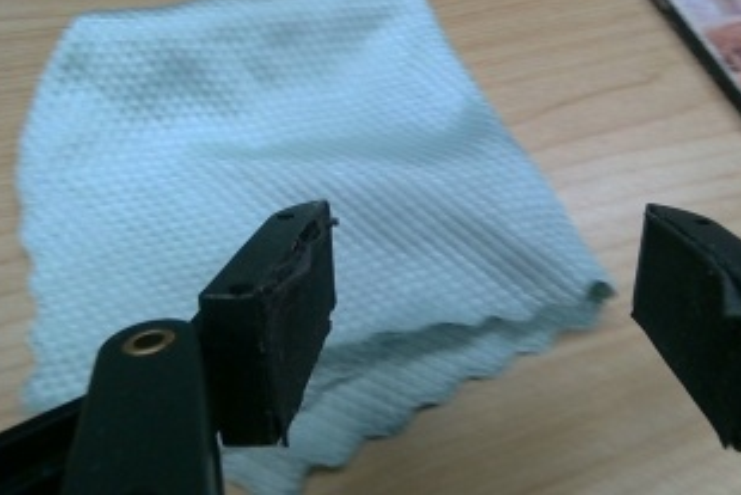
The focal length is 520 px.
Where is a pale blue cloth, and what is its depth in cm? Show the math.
Pixel: (288, 161)
Edges: (31, 344), (479, 91)
Apparent size = sqrt((479 - 31)^2 + (344 - 91)^2) = 515 px
Actual size ≈ 13.9 cm
Depth = focal length * actual size / apparent size = 520 * 13.9 / 515 = 14.0 cm
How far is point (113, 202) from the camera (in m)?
0.14
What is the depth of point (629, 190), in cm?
15.5
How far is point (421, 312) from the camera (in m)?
0.13
